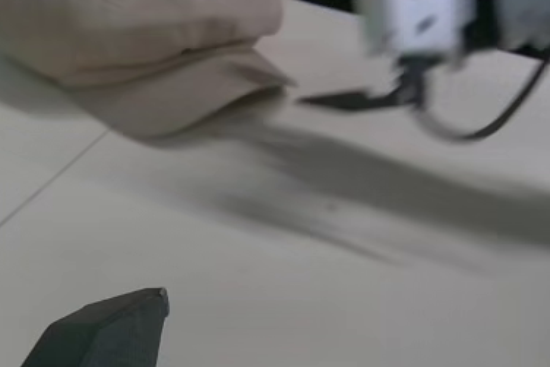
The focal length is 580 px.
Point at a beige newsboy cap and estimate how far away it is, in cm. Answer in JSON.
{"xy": [145, 25], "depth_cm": 40.2}
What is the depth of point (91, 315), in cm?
8.3
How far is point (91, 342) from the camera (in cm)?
7.3
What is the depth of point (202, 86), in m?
0.44
